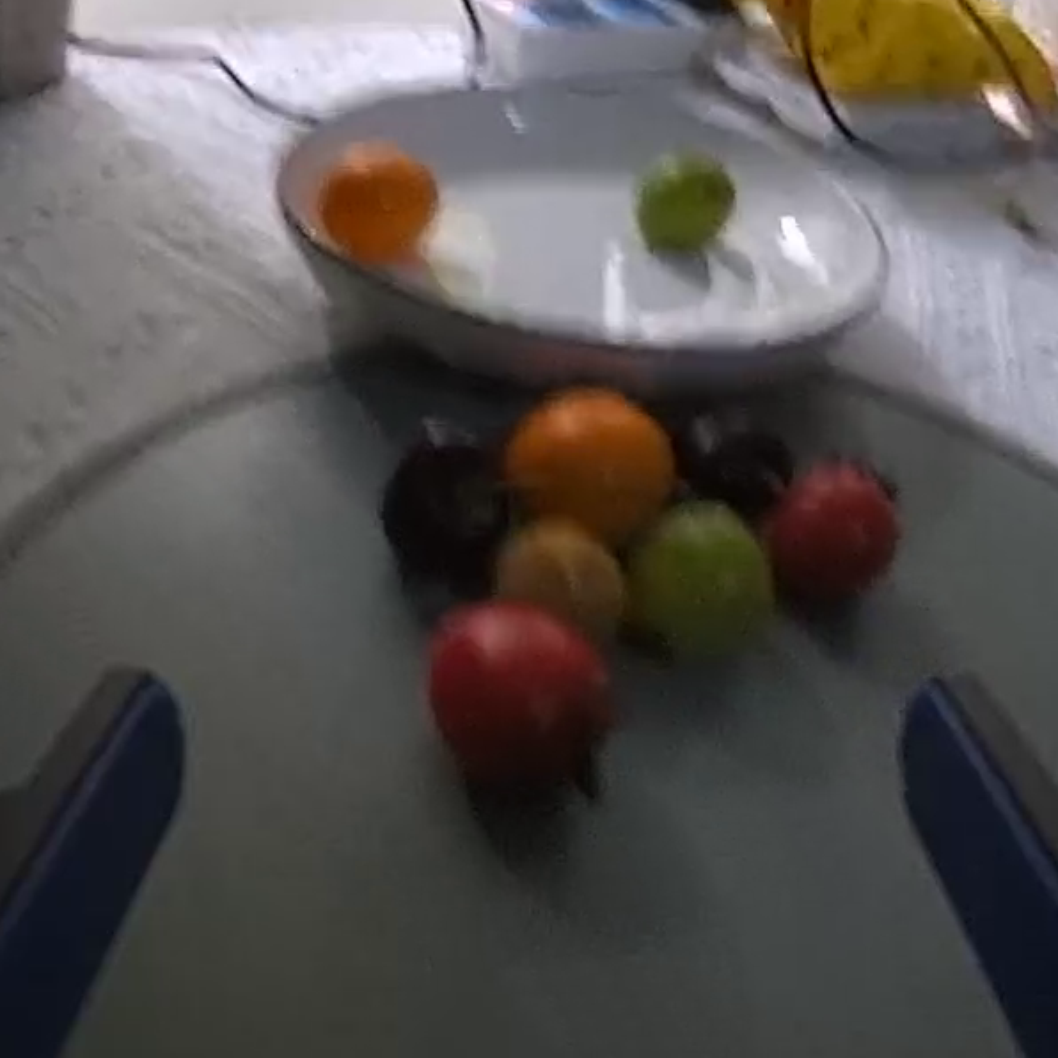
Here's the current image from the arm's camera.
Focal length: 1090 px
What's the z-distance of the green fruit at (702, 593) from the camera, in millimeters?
197

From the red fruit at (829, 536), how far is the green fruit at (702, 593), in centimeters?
3.5

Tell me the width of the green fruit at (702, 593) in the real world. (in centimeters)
2.7

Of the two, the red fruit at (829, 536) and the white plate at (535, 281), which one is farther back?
white plate

